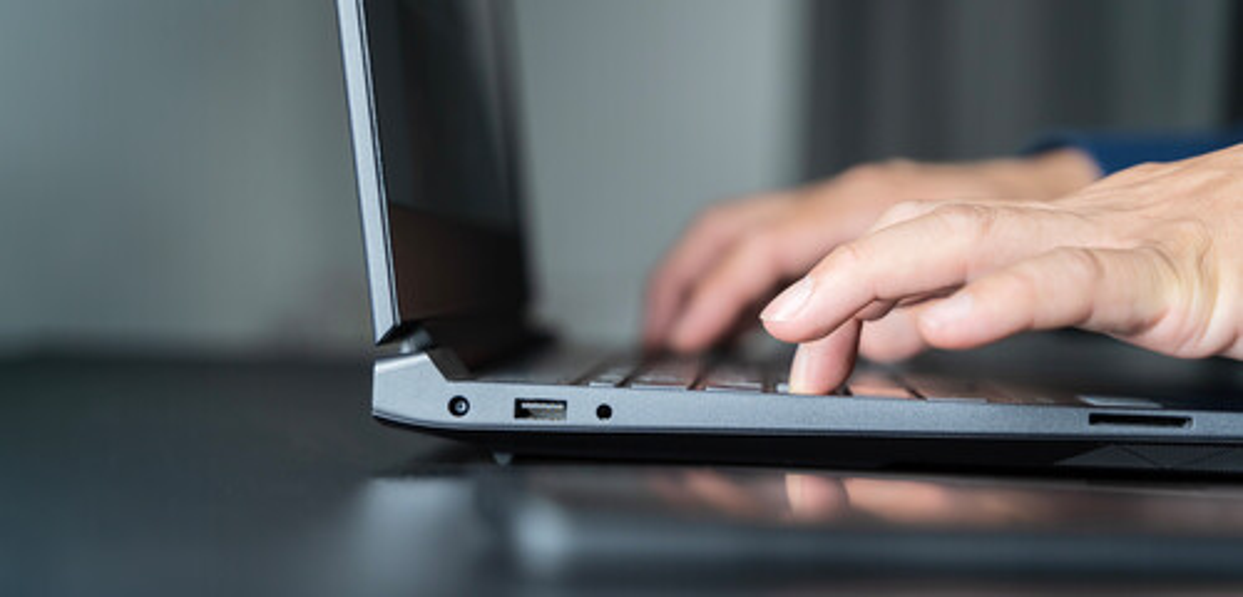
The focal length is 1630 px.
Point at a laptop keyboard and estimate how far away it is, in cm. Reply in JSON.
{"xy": [776, 381], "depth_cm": 34.6}
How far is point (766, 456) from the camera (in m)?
0.31
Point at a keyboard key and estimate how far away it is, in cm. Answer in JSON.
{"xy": [955, 389], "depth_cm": 34.1}
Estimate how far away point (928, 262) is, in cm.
30.3
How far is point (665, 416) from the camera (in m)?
0.30
